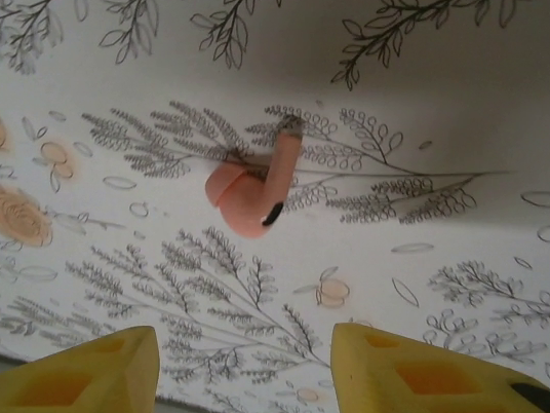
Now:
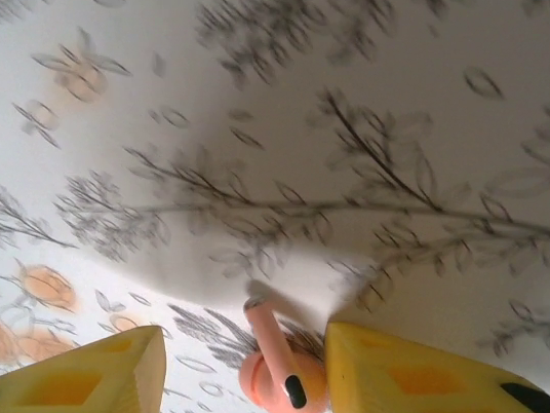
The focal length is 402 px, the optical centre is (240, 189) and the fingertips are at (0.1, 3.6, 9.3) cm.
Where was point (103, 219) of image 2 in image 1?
[5, 26]
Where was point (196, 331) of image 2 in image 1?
[109, 139]
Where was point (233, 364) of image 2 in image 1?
[147, 171]
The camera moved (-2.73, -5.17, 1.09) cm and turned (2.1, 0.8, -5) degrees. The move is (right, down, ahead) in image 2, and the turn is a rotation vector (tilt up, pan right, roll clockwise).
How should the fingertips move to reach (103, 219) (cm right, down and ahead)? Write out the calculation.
Match in image 1: (5, 26)
Lens distortion: small
With the camera's turn undone = (5, 26) rotated by (-2.1, -0.8, 5) degrees = (15, 22)
Parallax in y = 22 - 219 = -197 px
Pixels from centre = 22 - 189 = -167 px
Depth = (focal length * move down - pixels from centre * move ahead) / parallax = (402 * (-5.17) - (-167) * 1.09) / (-197) = (-2078.34 - (-182.03)) / (-197) = -1896.31 / (-197) = 9.6 cm
Right of the camera = (x - centre x) * depth / focal length = (103 - 240) * 9.6 / 402 = -3.3 cm
Down from the camera = (y - centre y) * depth / focal length = (219 - 189) * 9.6 / 402 = 0.7 cm
From the fingertips = (right, down, depth) - fingertips = (-3.3, 0.7, 9.6) - (0.1, 3.6, 9.3) = (-3.4, -2.9, 0.3) cm
Between the fingers? no
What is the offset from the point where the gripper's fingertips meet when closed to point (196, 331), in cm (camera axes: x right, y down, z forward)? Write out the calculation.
Match in image 1: (109, 139)
Lens distortion: small
With the camera's turn undone = (109, 139) rotated by (-2.1, -0.8, 5) degrees = (108, 142)
Parallax in y = 142 - 331 = -189 px
Pixels from centre = 142 - 189 = -47 px
Depth = (focal length * move down - pixels from centre * move ahead) / parallax = (402 * (-5.17) - (-47) * 1.09) / (-189) = (-2078.34 - (-51.23)) / (-189) = -2027.11 / (-189) = 10.7 cm
Right of the camera = (x - centre x) * depth / focal length = (196 - 240) * 10.7 / 402 = -1.2 cm
Down from the camera = (y - centre y) * depth / focal length = (331 - 189) * 10.7 / 402 = 3.8 cm
From the fingertips = (right, down, depth) - fingertips = (-1.2, 3.8, 10.7) - (0.1, 3.6, 9.3) = (-1.3, 0.2, 1.4) cm
Between the fingers? maybe
